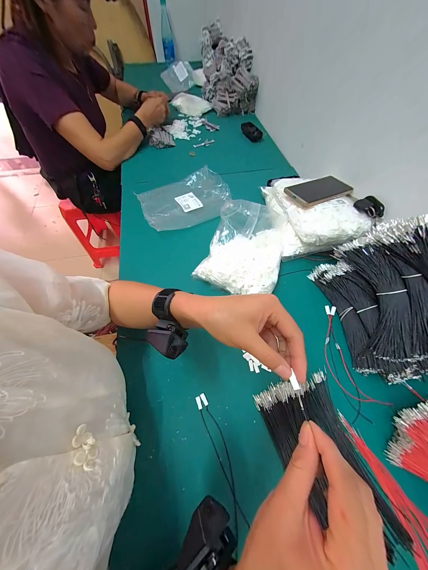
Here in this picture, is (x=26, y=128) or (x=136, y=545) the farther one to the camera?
(x=26, y=128)

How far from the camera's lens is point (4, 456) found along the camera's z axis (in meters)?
0.155

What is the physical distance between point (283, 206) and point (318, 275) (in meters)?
0.190

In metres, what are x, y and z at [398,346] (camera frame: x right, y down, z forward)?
(0.312, 0.105, 0.313)

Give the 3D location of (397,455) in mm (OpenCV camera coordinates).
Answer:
(284, 264, 285)

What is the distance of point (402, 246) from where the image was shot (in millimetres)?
316

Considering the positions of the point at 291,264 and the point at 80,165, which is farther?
the point at 80,165

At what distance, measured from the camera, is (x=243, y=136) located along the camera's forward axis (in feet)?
2.599

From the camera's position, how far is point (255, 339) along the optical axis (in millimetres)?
185

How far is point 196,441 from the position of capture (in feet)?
0.979

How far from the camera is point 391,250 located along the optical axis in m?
0.329

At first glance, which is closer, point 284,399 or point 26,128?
point 284,399

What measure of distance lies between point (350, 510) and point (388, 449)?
0.283 meters

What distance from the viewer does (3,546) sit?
0.129 m

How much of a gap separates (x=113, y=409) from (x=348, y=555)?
24.8 cm

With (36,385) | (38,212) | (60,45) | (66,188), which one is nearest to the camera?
(36,385)

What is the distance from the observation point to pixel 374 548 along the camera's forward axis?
0.365 ft

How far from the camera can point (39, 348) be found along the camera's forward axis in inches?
7.78

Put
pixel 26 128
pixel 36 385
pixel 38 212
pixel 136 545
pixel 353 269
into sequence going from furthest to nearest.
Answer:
pixel 38 212
pixel 26 128
pixel 353 269
pixel 136 545
pixel 36 385

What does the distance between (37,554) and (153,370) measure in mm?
211

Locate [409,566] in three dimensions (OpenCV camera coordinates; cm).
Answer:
(25.5, 36.8, 24.1)

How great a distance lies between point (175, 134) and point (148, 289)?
29.73 inches

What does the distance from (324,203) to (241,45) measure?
1.000m
